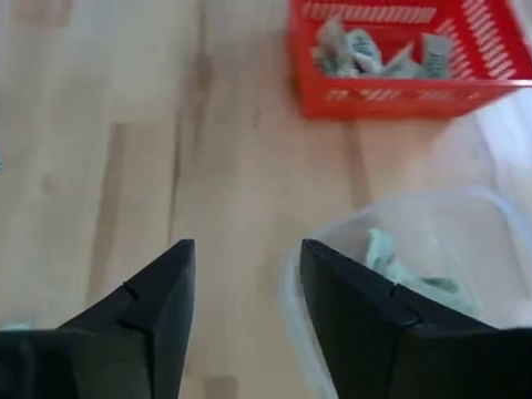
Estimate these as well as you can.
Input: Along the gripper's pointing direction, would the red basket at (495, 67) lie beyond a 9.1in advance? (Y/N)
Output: N
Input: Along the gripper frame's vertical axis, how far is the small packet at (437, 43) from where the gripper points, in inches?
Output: Move the gripper 2.7in up.
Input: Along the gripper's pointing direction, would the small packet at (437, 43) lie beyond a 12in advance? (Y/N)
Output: N
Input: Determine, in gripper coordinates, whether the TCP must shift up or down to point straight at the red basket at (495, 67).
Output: Move the gripper up.
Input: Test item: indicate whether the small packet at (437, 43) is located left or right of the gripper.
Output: Confirmed: right.
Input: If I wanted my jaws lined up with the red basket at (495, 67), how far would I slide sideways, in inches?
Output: 7.0in to the right, roughly.
